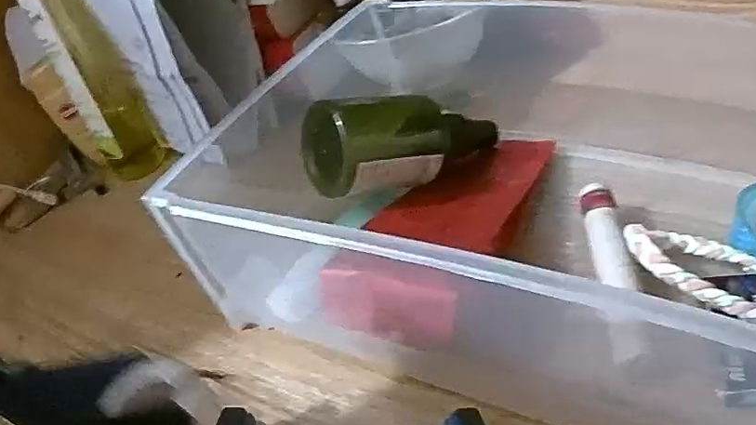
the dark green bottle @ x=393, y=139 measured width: 3.8 cm
